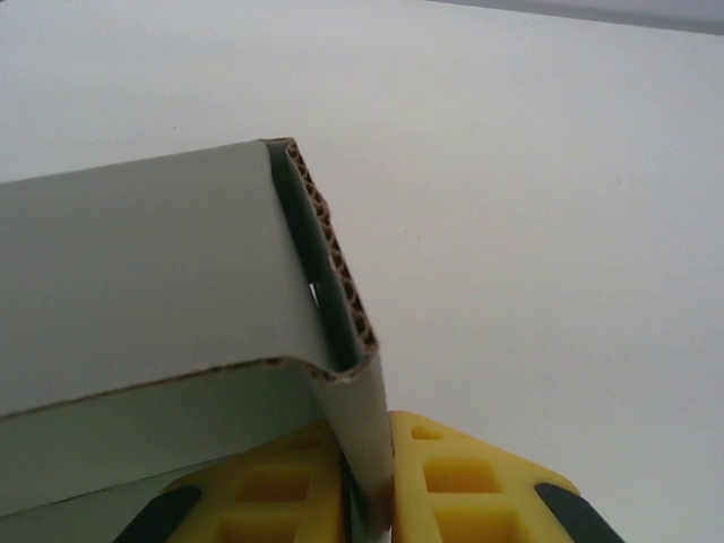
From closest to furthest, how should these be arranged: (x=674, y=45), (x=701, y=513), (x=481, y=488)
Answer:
(x=481, y=488) < (x=701, y=513) < (x=674, y=45)

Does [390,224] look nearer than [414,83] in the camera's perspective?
Yes

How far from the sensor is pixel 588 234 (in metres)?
0.310

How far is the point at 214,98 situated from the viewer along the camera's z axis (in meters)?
0.309

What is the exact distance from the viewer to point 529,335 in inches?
10.75

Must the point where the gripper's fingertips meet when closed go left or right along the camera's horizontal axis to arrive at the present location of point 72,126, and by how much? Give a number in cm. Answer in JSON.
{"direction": "left", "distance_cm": 19.0}

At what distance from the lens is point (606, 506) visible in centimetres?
23.9

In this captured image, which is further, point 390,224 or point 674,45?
point 674,45

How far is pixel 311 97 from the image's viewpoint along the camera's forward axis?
0.322 metres

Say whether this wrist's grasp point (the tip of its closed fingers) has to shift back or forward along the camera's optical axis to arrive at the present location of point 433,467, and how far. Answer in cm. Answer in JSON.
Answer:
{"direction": "back", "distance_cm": 2.3}

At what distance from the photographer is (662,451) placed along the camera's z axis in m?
0.256

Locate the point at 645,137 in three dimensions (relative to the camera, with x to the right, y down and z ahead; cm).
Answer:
(22.9, -10.9, 35.7)

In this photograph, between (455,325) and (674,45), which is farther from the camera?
(674,45)

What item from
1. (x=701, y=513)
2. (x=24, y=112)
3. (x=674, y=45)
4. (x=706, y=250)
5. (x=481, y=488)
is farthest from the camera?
(x=674, y=45)

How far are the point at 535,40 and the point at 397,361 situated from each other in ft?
1.034

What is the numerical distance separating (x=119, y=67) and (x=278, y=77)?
11.1cm

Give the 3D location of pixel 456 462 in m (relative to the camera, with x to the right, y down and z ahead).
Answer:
(0.015, 0.031, 0.071)

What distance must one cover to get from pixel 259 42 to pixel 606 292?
31.1cm

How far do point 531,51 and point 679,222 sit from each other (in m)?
0.186

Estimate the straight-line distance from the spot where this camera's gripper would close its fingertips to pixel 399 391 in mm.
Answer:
158

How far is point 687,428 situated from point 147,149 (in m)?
0.379

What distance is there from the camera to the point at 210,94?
310 millimetres

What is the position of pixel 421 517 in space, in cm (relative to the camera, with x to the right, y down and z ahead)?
(0.7, 3.2, 5.6)

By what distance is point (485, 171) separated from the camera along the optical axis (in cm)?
31.9

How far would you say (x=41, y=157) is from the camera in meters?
0.272

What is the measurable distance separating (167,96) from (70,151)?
72 mm

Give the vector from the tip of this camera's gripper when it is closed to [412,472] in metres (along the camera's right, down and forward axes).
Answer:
(0.006, -0.005, -0.026)
